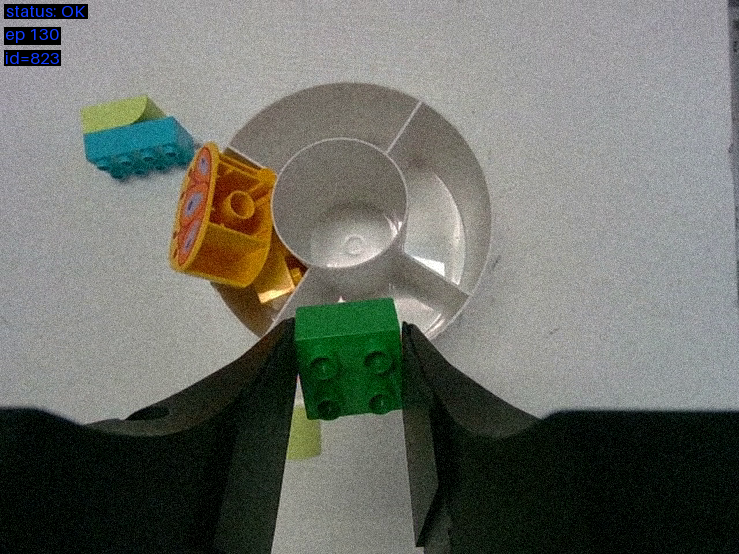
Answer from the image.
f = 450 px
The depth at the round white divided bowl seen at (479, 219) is 9.6 inches.
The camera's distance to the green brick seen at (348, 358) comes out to 5.4 inches.
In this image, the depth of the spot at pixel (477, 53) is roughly 13.2 inches.
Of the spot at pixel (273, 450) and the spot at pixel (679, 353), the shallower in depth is the spot at pixel (273, 450).
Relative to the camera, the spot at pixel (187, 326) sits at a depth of 12.5 inches.
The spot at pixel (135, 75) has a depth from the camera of 13.6 inches.
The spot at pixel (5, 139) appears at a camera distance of 13.5 inches.
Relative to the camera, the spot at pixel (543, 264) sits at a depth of 12.3 inches.
